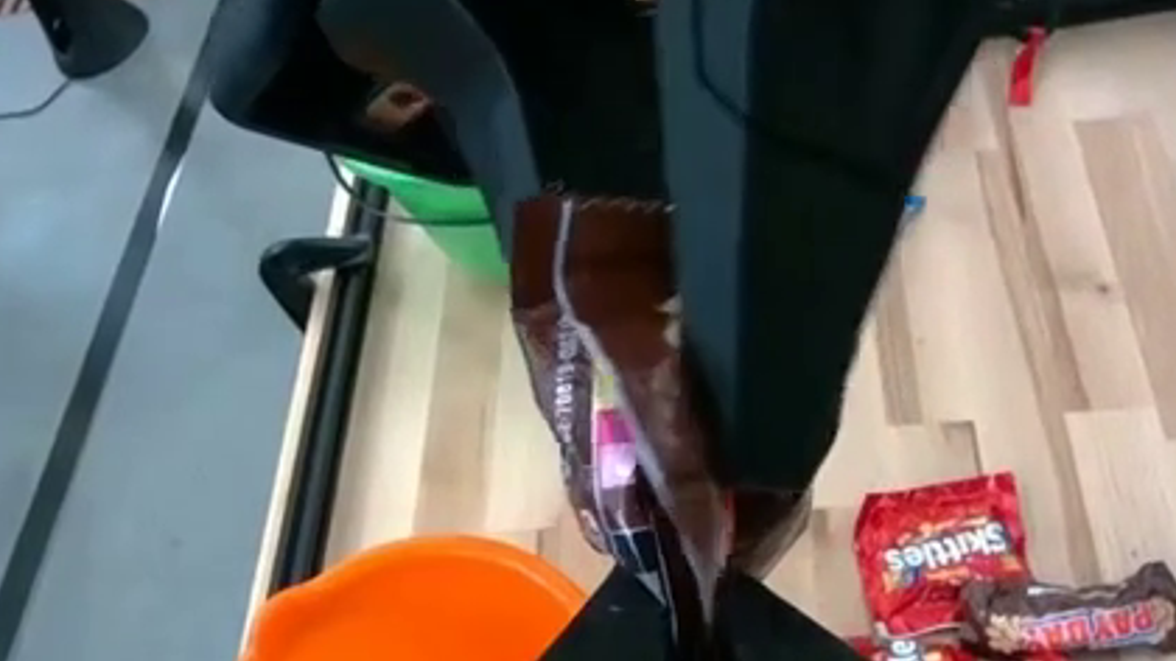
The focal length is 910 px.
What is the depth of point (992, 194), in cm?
53.5
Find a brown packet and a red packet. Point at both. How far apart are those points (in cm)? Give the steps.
Brown packet: pixel (595, 287), depth ~ 10.3 cm
Red packet: pixel (936, 533), depth ~ 44.0 cm
Gap across the image ~ 17.6 cm
Depth gap = 44.0 - 10.3 = 33.7 cm
Distance = sqrt(gap across the image**2 + depth gap**2) = sqrt(17.6**2 + 33.7**2) = 38.0 cm
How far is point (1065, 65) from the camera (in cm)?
56.8
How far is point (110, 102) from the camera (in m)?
2.262
